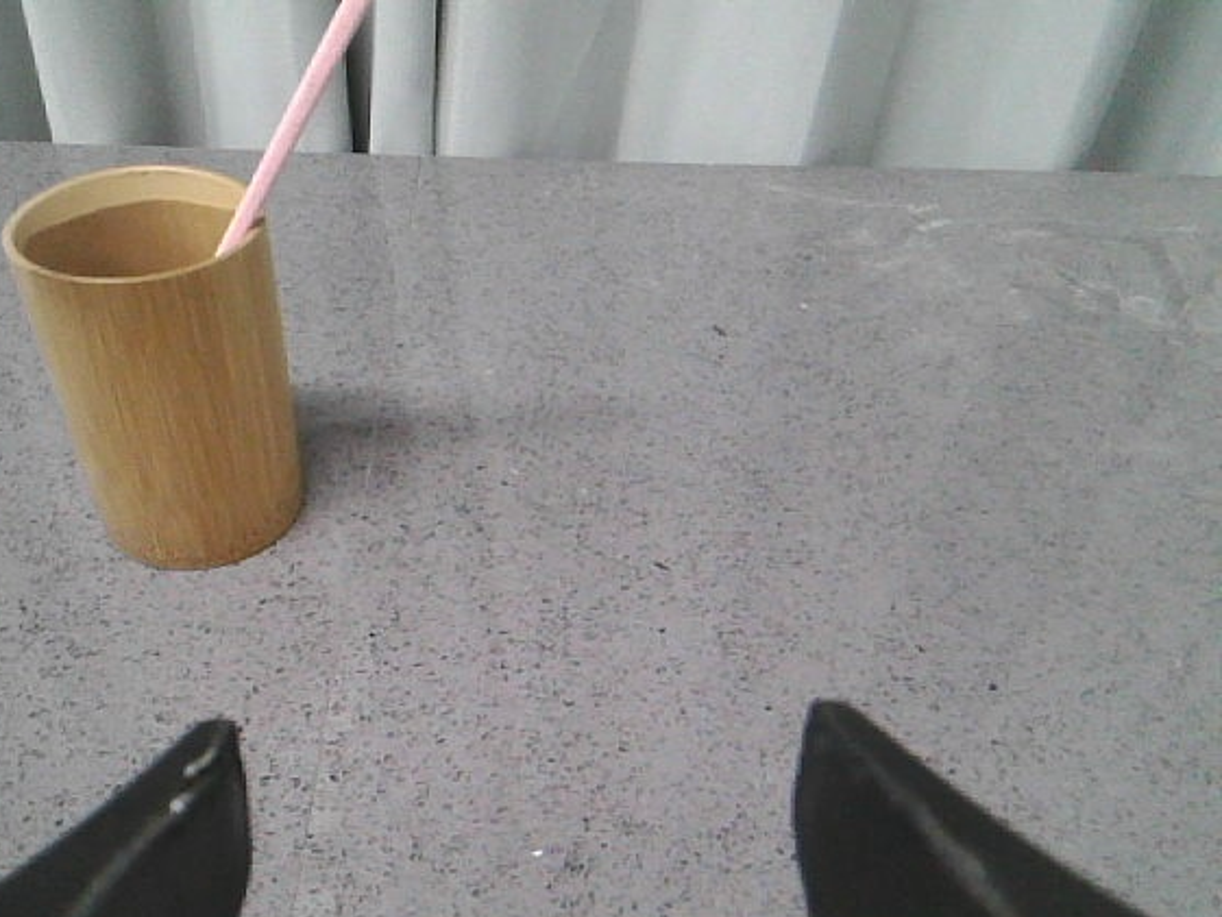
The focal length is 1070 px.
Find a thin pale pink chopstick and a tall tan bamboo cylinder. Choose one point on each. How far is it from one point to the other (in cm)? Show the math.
Thin pale pink chopstick: pixel (290, 129), depth ≈ 33.3 cm
Tall tan bamboo cylinder: pixel (166, 371), depth ≈ 34.8 cm
Difference across the image ≈ 8.5 cm
Depth difference = 34.8 - 33.3 = 1.5 cm
Straight-line distance = √(difference across the image² + depth difference²) = √(8.5² + 1.5²) = 8.6 cm
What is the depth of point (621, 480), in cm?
46.1
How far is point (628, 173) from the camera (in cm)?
67.7
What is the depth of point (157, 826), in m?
0.088
